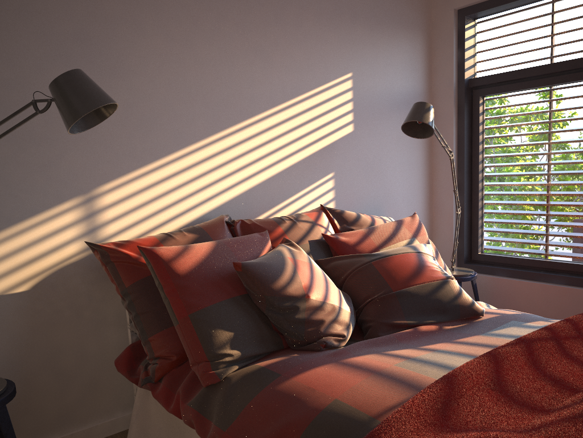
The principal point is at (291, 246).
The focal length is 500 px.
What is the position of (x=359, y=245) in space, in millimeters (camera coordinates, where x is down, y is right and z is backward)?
(-7, 366, -2709)

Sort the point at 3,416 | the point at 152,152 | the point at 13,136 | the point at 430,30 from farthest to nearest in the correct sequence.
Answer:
the point at 430,30
the point at 152,152
the point at 13,136
the point at 3,416

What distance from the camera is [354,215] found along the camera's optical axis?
3066 millimetres

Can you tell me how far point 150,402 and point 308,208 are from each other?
1.48m

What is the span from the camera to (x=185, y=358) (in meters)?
2.09

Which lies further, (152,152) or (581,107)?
(581,107)

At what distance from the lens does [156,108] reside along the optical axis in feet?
8.20

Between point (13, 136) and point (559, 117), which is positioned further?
point (559, 117)

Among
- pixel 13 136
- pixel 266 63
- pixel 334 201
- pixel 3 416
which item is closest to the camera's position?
pixel 3 416

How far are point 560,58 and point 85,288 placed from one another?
322 cm

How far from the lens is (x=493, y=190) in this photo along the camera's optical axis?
378cm

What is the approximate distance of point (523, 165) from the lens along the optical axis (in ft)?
11.8

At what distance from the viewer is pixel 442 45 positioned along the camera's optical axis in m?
3.76

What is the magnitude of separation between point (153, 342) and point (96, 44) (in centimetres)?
137

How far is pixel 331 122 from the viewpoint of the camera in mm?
3249

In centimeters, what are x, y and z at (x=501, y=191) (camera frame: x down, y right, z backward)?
(-41, 156, -373)

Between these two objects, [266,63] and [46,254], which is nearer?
[46,254]

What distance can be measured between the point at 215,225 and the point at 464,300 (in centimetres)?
124

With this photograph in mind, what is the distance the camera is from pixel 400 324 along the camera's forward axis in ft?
7.23

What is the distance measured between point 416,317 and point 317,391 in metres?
0.77

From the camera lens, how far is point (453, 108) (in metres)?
3.76

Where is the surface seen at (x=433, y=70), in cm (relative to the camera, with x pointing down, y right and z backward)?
(-134, 108, -385)

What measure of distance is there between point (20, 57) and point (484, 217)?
320 cm
